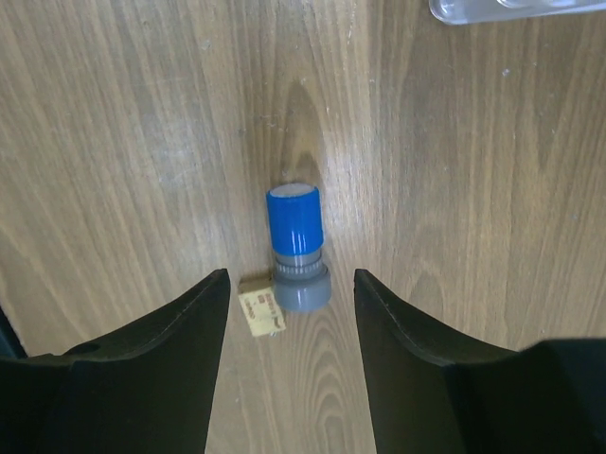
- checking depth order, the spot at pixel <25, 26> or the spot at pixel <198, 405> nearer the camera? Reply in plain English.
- The closer one is the spot at pixel <198, 405>.
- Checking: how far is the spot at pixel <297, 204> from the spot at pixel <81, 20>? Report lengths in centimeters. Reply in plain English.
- 12.5 cm or so.
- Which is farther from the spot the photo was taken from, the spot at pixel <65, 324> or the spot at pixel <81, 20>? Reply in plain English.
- That would be the spot at pixel <65, 324>.
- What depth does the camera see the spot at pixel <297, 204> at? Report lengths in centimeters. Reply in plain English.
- The depth is 17.9 cm.
